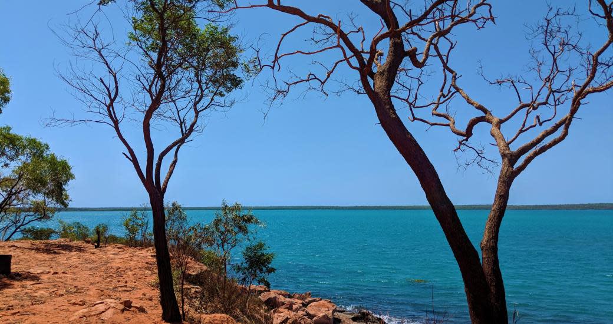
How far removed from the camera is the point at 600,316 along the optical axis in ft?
60.3

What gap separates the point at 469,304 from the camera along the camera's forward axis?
4555 millimetres

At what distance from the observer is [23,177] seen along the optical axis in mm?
18516

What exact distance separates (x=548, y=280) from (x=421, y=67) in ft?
89.5

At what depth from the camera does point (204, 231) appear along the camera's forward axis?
12.0 meters

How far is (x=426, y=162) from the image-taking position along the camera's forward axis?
462cm

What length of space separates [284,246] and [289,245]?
3.61 feet

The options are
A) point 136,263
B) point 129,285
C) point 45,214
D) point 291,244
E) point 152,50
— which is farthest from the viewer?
point 291,244

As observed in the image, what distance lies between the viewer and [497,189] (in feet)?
16.8

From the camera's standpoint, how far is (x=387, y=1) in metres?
5.14

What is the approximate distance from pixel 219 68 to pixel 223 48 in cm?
48

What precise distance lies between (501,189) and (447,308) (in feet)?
49.3

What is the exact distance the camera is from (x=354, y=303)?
1981 centimetres

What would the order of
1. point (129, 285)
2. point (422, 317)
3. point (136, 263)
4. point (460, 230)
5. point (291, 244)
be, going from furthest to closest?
point (291, 244)
point (422, 317)
point (136, 263)
point (129, 285)
point (460, 230)

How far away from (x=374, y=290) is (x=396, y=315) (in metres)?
5.76

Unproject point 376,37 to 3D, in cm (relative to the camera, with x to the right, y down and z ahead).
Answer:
(88, -156, 513)

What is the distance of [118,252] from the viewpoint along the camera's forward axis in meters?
15.7

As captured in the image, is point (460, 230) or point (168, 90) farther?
point (168, 90)

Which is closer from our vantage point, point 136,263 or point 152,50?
point 152,50

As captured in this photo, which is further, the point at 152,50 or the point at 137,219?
the point at 137,219

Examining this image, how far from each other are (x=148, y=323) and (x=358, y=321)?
1018cm

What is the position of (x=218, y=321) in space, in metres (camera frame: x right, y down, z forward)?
(-1.83, 3.32, 8.45)

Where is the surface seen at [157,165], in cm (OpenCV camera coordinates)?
(-284, 6, 780)
